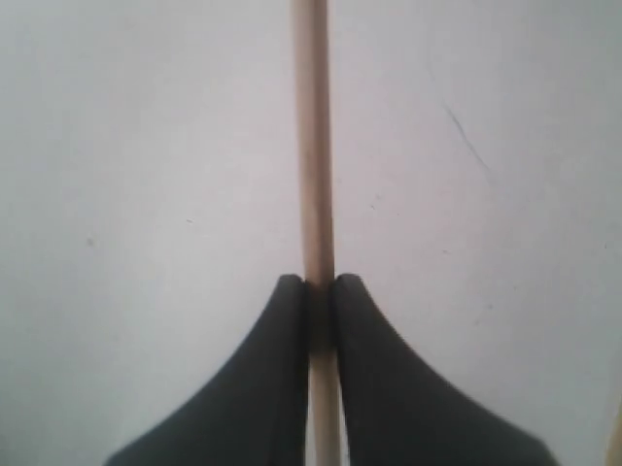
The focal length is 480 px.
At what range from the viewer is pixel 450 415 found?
0.223 feet

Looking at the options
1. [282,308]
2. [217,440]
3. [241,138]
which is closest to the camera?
[217,440]

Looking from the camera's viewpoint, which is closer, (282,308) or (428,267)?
(282,308)

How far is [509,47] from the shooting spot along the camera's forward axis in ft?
0.587

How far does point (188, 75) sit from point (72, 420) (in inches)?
8.42

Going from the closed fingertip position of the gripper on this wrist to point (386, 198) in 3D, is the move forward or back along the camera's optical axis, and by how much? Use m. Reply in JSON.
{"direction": "forward", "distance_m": 0.084}

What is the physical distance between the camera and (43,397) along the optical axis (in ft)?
0.959

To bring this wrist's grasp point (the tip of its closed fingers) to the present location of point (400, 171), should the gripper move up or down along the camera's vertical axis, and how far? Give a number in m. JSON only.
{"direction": "up", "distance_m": 0.049}

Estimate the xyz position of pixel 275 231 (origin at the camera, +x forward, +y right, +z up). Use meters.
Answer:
(0.226, -0.016, -0.010)

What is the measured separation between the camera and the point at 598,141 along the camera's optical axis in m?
0.175

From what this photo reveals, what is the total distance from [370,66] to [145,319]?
175 mm

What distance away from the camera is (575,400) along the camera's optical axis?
0.628 feet

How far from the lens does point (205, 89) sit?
0.758 ft

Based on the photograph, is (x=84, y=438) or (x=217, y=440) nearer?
(x=217, y=440)

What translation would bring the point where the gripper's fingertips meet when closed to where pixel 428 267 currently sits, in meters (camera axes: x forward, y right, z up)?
(0.083, 0.051, 0.008)

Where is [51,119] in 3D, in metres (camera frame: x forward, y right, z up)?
(0.265, -0.141, 0.050)

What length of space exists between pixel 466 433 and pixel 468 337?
0.489 ft

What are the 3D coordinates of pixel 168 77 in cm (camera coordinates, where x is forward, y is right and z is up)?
(23.7, -6.9, 6.6)

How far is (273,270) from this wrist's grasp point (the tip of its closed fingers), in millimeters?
110

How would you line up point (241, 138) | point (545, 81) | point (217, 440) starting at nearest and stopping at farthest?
1. point (217, 440)
2. point (545, 81)
3. point (241, 138)

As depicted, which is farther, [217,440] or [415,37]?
[415,37]

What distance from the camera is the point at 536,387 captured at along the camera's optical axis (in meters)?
0.196

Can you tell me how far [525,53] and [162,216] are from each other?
7.11 inches

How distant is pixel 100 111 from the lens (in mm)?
253

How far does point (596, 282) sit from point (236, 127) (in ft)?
0.538

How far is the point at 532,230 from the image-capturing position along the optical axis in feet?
0.615

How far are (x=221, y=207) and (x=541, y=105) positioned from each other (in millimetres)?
146
